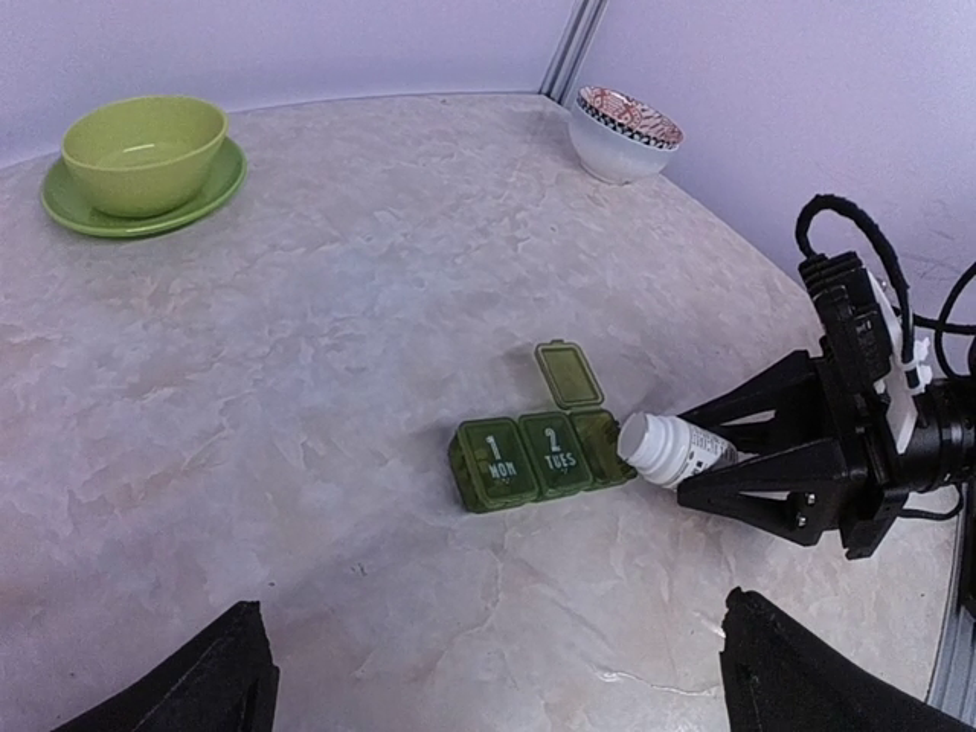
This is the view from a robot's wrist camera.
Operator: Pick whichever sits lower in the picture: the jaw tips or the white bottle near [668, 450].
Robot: the jaw tips
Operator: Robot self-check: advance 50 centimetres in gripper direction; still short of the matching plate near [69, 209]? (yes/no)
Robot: no
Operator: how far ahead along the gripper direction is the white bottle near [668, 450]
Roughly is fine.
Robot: 13 centimetres
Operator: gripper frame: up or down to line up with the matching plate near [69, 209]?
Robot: up
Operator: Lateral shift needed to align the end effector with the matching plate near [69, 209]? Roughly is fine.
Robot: left: 27 centimetres
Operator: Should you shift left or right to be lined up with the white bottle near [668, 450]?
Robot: right
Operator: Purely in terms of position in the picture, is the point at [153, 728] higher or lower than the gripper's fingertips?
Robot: lower
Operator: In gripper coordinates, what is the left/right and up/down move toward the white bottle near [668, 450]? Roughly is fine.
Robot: right: 8 centimetres, down: 5 centimetres
